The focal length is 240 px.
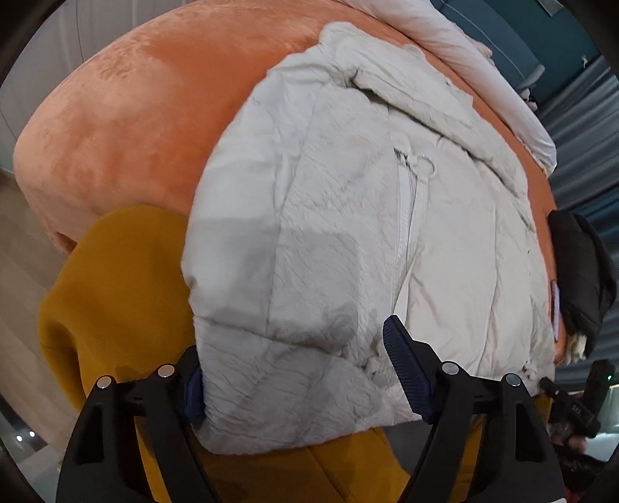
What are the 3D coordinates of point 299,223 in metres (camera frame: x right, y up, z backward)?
(-0.007, 0.020, -0.132)

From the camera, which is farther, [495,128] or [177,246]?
[495,128]

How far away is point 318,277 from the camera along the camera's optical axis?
4.91 inches

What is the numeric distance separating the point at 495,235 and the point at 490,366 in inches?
6.15

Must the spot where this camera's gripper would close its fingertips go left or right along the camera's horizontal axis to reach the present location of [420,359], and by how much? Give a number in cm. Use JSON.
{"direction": "right", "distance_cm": 4.1}

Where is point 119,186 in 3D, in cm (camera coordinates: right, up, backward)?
(-14.5, 5.6, -13.2)

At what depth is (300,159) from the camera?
0.489 feet

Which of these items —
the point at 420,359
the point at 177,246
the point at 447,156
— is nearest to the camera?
the point at 420,359

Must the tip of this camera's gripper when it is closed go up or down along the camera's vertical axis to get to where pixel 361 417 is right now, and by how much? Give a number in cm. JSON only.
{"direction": "down", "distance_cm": 5.1}

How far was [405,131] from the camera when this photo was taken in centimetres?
21.5

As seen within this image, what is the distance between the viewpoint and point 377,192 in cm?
16.5

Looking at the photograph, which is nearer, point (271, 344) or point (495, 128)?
point (271, 344)

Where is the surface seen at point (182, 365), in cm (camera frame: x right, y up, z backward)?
(-4.9, -4.0, -7.6)

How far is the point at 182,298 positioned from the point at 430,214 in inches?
7.88

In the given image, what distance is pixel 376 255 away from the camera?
0.482ft

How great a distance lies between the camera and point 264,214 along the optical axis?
119mm

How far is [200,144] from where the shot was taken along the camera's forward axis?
0.164 meters

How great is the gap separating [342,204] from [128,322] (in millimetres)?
146

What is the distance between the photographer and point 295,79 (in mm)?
167

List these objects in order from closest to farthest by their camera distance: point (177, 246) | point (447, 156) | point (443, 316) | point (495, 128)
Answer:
point (177, 246), point (443, 316), point (447, 156), point (495, 128)

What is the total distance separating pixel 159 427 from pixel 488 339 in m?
0.253

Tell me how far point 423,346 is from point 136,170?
0.703ft

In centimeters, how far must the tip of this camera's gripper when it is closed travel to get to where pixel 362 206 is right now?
8.3

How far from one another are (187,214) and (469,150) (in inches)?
14.35

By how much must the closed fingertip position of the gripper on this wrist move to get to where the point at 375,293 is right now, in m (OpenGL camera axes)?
(0.038, 0.016, -0.007)

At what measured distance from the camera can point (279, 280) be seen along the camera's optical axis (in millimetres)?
115

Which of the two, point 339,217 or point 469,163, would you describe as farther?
point 469,163
